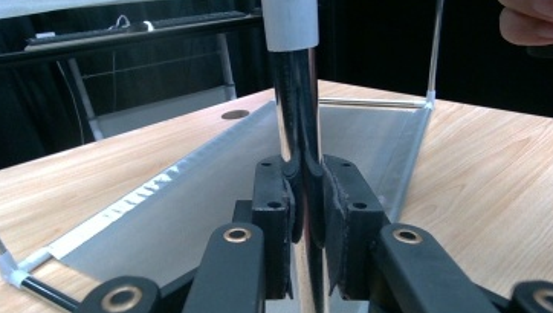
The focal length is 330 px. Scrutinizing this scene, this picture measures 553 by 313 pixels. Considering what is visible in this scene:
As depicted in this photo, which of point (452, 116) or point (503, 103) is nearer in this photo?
point (452, 116)

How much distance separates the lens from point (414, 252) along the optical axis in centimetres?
6.6

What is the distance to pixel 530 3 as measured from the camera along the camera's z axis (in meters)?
0.16

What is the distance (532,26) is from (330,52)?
54.69 inches

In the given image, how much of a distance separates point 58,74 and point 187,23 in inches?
29.01

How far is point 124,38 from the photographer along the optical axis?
1227 millimetres

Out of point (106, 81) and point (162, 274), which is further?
point (106, 81)

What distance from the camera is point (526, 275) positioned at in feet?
0.71

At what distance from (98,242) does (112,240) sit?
0.041 ft

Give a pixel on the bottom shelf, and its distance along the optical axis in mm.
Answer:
[199,211], 323 mm

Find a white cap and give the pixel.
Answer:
(289, 17)

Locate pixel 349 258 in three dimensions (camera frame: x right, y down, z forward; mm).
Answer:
(17, 25, 79)

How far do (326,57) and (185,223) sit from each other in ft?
4.36

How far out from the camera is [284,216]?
7.9 centimetres

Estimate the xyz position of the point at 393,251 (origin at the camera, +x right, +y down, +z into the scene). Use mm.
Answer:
(24, 19, 67)

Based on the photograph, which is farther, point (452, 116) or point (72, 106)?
point (72, 106)

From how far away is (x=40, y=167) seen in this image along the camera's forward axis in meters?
0.46

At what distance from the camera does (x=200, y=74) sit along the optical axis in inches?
74.87

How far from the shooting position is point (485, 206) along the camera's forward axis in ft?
0.94
